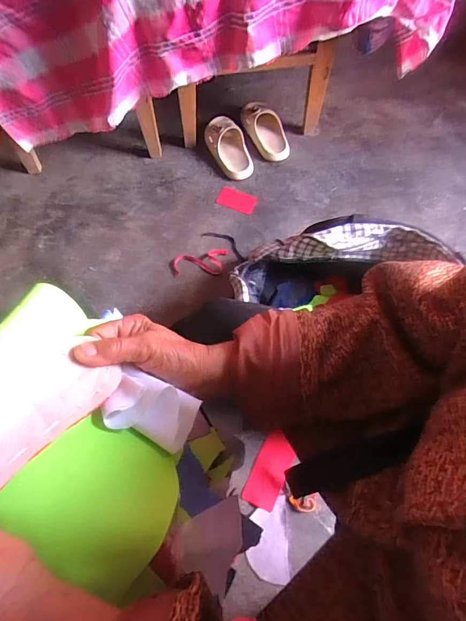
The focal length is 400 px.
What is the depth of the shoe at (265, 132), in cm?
113.1
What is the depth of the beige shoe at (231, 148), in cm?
111.4
